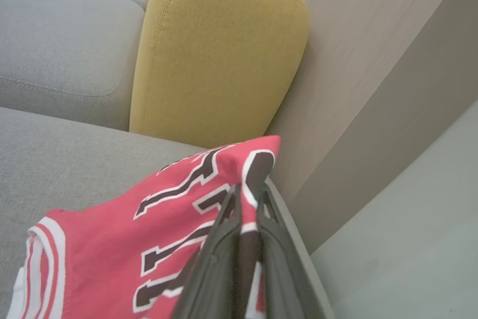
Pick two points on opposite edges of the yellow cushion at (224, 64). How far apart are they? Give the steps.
Physical span ≈ 30.3 cm
Opposite edges: (137, 55), (295, 73)
Span in pixels = √((295 - 137)² + (73 - 55)²) = 159 px
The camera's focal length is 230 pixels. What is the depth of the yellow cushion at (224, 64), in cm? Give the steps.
Distance from the camera = focal length × physical span / span in pixels = 230 × 30.3 / 159 = 43.8 cm
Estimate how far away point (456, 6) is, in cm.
25.4
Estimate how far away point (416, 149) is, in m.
0.42
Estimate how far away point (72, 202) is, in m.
0.23
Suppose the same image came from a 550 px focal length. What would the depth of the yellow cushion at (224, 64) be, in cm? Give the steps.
Distance from the camera = focal length × physical span / span in pixels = 550 × 30.3 / 159 = 104.8 cm
